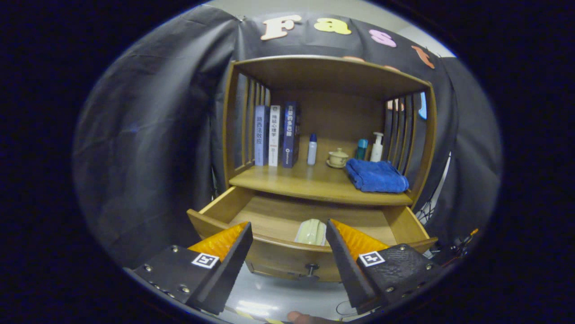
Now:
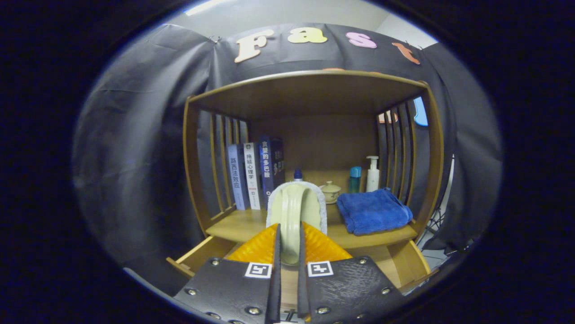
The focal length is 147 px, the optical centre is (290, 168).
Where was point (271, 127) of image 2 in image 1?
[292, 97]
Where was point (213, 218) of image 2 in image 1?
[236, 170]
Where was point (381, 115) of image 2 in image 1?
[389, 102]
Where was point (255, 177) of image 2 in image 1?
[278, 135]
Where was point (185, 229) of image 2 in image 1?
[193, 189]
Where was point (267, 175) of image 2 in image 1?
[289, 134]
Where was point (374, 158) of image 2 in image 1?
[380, 135]
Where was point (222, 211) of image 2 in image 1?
[243, 164]
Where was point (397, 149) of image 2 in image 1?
[400, 130]
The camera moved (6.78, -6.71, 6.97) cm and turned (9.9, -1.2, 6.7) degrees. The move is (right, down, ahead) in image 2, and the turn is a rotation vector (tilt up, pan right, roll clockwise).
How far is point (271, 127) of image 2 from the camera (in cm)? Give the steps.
Match in image 1: (292, 97)
Lens distortion: too large to triangulate
Depth by eye ≈ 59.8 cm
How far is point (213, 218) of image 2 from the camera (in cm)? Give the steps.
Match in image 1: (236, 170)
Lens distortion: too large to triangulate
Depth by eye ≈ 35.1 cm
